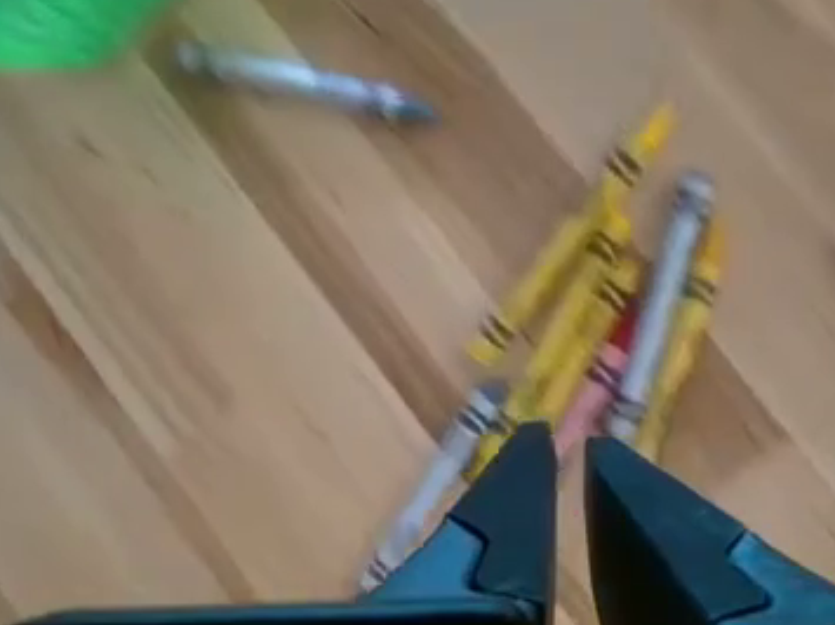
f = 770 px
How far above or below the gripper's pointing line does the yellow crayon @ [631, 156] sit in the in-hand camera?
Offset is 1.0 inches up.
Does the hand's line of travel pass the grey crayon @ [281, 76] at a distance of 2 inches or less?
nope
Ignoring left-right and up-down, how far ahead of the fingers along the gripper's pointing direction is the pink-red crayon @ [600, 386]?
4.3 inches along the approach axis.
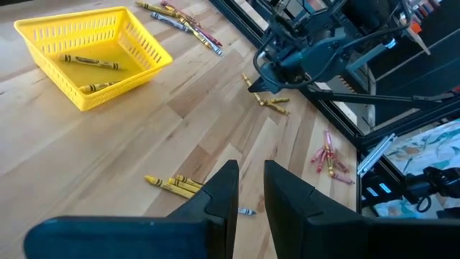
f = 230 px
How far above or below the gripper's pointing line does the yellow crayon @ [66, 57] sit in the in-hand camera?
Offset is 1.7 inches up.
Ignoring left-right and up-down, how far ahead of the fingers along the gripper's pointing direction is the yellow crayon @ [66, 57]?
9.1 inches along the approach axis.
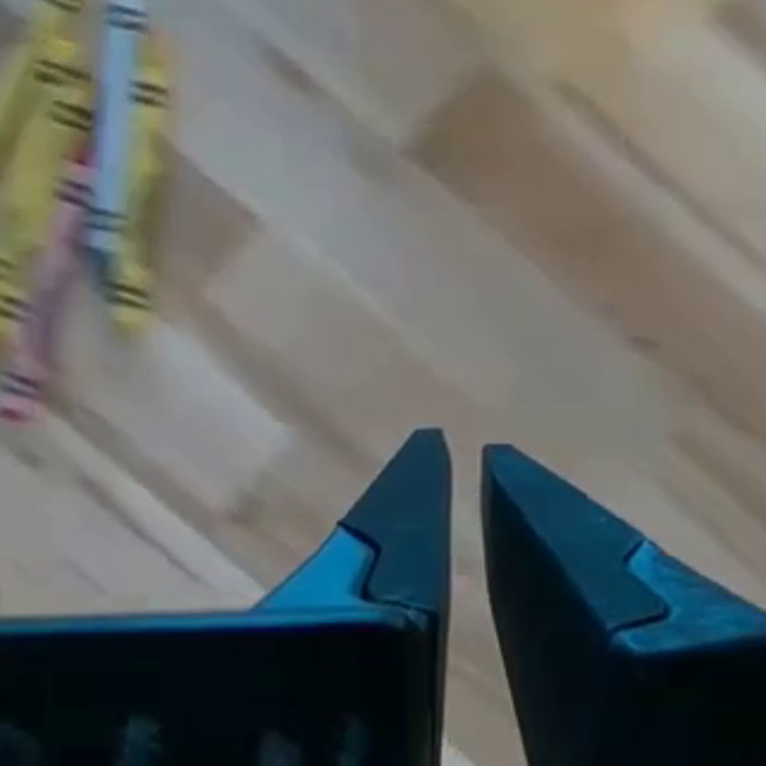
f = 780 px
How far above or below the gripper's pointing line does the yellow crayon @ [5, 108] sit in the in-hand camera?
Offset is 1.5 inches up.
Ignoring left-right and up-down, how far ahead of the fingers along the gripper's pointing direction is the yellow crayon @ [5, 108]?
5.7 inches along the approach axis.
